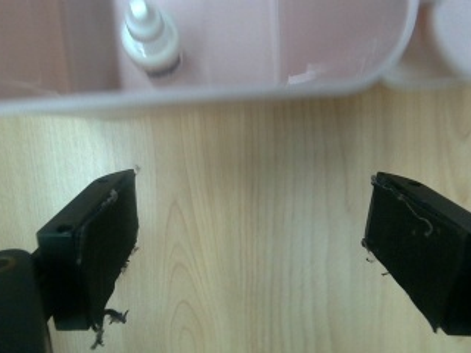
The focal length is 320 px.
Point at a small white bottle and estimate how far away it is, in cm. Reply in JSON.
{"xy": [150, 37], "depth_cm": 14.4}
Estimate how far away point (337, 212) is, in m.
0.241
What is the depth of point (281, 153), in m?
0.231
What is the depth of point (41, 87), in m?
0.205
